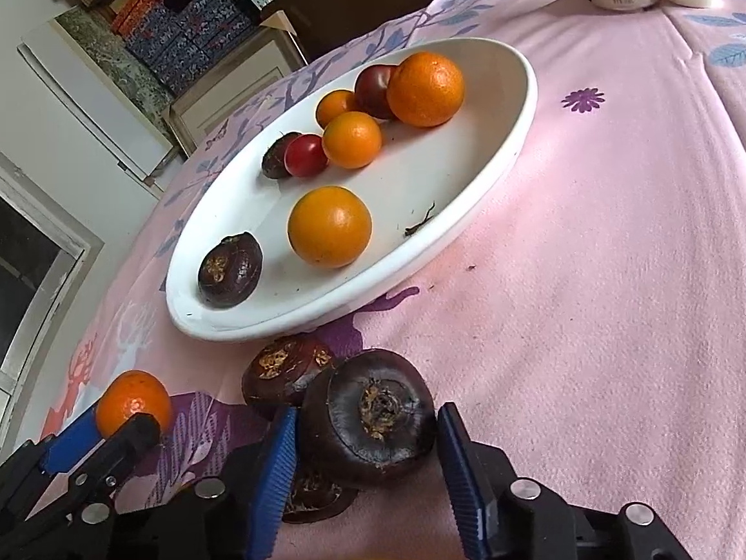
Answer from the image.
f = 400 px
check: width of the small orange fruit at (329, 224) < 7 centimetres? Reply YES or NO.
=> YES
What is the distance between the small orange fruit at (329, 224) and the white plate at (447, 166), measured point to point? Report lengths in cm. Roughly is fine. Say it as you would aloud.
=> seven centimetres
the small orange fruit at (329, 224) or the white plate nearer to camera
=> the small orange fruit
